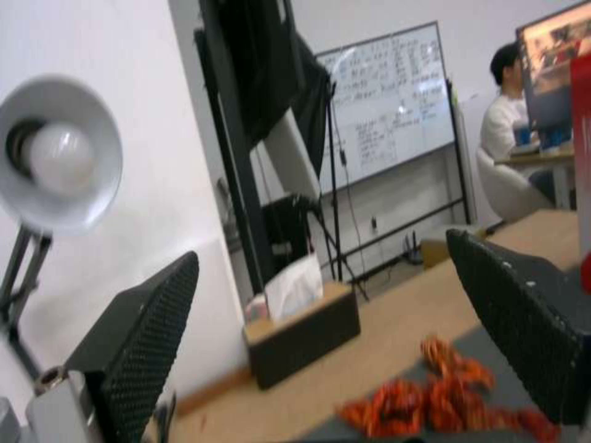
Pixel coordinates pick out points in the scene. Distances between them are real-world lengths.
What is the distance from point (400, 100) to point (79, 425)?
3009 mm

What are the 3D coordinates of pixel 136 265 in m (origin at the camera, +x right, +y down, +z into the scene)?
(-0.306, 0.061, 0.582)

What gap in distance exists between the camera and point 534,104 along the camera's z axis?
1.35 m

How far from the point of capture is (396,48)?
2.74 metres

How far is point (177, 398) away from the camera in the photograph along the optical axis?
1.933 feet

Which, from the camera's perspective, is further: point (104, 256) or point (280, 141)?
point (280, 141)

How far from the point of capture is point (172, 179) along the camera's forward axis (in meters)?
0.59

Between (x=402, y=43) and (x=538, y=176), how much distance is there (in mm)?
1547

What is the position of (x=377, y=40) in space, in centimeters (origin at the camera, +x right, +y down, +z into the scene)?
(74.5, -123.1, 268.6)

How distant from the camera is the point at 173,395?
0.59 metres

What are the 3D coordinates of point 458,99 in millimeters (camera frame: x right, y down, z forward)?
(1634, -926, 2988)

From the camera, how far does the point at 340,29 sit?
2.67 metres

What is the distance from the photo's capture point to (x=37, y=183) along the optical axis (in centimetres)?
29.1

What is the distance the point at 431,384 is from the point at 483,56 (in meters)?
3.47

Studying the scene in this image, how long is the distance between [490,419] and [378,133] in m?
2.53

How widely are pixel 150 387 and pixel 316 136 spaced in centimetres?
126.1

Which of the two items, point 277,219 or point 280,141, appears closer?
point 280,141

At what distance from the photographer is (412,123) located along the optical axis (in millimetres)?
2814

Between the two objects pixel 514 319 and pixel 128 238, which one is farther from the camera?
pixel 128 238

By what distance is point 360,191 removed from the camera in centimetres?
291.3

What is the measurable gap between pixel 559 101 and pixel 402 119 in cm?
148.8

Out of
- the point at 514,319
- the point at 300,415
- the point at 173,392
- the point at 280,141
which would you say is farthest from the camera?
the point at 280,141

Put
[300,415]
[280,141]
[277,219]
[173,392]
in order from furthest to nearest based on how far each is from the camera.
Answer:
[277,219] → [280,141] → [173,392] → [300,415]
